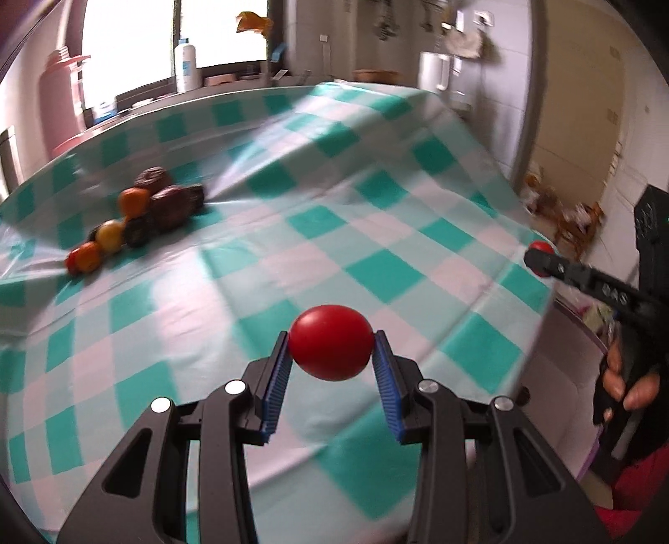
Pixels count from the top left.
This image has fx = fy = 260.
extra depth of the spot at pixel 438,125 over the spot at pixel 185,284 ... 4.6 in
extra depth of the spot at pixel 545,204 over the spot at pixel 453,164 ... 64.1 in
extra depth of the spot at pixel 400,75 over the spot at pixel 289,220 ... 23.2 in
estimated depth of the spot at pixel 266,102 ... 16.8 in
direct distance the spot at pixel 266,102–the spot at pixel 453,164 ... 14.9 in
